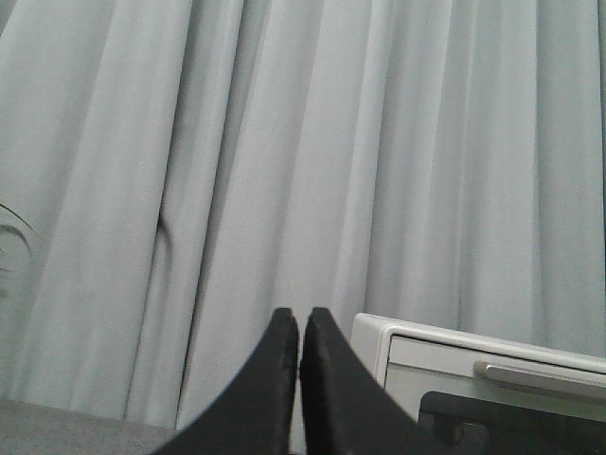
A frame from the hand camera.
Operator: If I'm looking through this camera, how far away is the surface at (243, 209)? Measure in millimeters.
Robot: Estimated at 725 mm.
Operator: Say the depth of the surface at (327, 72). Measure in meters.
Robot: Approximately 0.784 m.
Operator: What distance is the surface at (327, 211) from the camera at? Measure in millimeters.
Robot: The camera is 741 mm from the surface at (327, 211).
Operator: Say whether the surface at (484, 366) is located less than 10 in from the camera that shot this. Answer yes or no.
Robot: No
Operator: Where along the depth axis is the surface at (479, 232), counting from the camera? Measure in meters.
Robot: About 0.744 m from the camera.
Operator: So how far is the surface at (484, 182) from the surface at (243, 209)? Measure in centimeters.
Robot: About 39.1 cm, straight-line.
